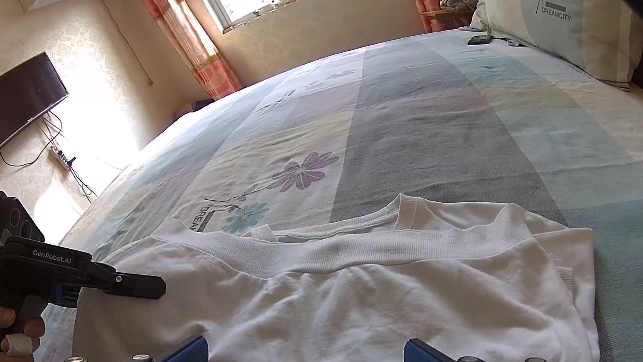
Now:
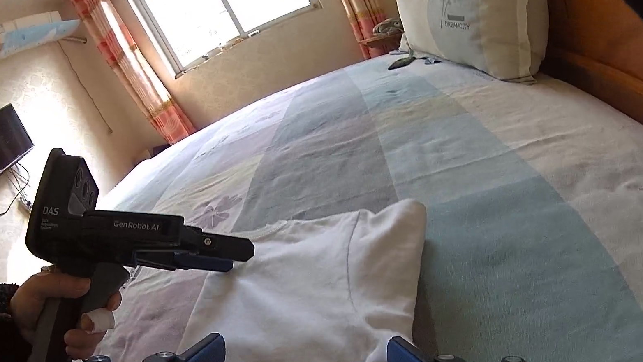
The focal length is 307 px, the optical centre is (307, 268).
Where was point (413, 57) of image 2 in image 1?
[491, 36]
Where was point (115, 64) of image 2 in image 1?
[158, 16]
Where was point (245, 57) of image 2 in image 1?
[299, 16]
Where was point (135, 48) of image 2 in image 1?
[181, 0]
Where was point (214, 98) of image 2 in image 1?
[263, 55]
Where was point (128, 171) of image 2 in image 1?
[169, 123]
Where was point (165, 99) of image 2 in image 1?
[212, 53]
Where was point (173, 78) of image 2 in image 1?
[221, 32]
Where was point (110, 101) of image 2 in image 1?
[152, 53]
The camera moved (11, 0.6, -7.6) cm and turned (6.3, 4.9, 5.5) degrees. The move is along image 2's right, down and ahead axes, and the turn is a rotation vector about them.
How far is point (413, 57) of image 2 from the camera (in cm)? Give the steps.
Match in image 1: (491, 36)
Lens distortion: too large to triangulate
Depth by eye ~ 94.3 cm
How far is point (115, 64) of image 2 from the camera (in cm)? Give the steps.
Match in image 1: (158, 16)
Lens distortion: too large to triangulate
Depth by eye ~ 188.2 cm
